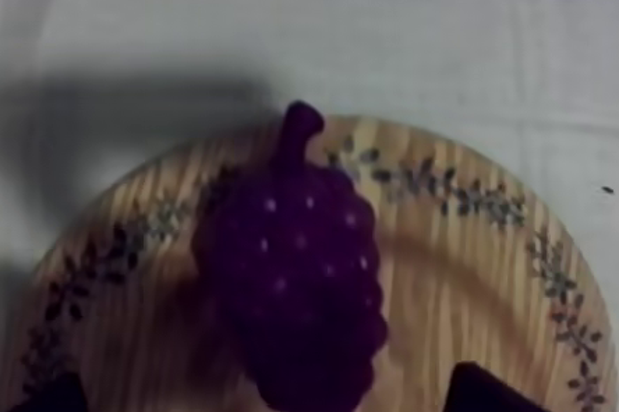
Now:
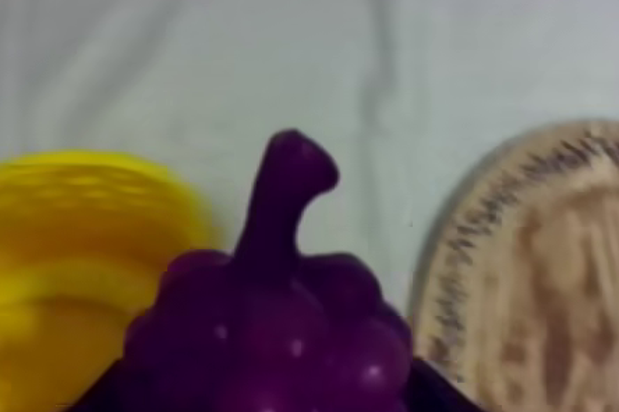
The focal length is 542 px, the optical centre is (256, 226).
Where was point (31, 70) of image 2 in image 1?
out of view
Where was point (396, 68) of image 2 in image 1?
[48, 12]
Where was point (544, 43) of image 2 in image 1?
out of view
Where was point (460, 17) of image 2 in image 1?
out of view
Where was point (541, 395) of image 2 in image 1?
out of view
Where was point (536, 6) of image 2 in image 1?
out of view
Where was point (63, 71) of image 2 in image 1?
out of view
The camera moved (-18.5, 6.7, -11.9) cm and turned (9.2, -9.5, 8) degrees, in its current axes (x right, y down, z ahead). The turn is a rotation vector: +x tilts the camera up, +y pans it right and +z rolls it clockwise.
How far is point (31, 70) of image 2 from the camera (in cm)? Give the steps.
In image 1: out of view, so can't triangulate
Depth ~ 41.1 cm
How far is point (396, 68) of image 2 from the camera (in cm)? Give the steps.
In image 1: (48, 12)
Lens distortion: too large to triangulate
Depth ~ 39.7 cm
